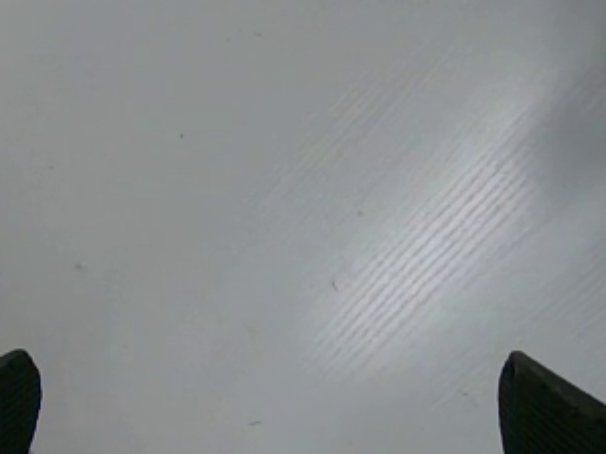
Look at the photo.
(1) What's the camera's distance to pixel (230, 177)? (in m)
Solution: 0.522
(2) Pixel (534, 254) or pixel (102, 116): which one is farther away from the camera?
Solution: pixel (102, 116)
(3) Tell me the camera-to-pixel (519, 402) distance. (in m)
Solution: 0.130
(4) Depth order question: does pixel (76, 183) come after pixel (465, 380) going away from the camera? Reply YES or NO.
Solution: YES
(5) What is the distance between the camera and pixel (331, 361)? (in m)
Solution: 0.513
